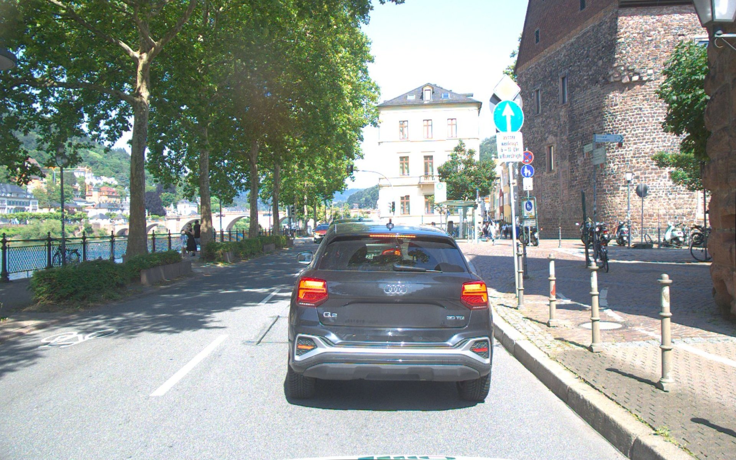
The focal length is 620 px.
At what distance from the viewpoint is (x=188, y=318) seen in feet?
34.1

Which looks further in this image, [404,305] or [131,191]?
[131,191]

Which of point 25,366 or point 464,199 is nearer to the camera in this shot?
point 25,366

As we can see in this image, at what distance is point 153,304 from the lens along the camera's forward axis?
12759 millimetres

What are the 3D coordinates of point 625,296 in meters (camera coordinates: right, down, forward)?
(4.27, 1.13, 10.53)

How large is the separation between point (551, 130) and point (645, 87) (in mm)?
10318

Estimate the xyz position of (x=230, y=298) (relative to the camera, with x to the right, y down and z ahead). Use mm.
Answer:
(-3033, 1449, 13053)

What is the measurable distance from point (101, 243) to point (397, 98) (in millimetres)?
50859

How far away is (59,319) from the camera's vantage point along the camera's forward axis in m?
11.0

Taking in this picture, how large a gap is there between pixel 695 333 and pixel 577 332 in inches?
50.8

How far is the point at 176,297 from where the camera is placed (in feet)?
46.9

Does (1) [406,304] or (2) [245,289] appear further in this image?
(2) [245,289]

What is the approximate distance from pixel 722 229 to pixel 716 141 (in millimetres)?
1070

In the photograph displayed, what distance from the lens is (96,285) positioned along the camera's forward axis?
1317cm

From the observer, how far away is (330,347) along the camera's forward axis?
4856 millimetres

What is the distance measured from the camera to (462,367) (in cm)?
492

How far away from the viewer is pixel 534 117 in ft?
170

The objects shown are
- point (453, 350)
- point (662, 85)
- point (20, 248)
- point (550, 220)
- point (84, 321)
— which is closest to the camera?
point (453, 350)

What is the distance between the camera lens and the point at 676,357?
604cm

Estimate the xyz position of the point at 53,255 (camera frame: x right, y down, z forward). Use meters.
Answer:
(-10.28, 0.91, 19.86)

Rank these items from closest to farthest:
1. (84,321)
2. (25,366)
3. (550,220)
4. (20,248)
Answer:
(25,366) < (84,321) < (20,248) < (550,220)

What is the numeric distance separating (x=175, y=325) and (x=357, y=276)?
5720mm

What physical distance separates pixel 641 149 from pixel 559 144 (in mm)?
8724
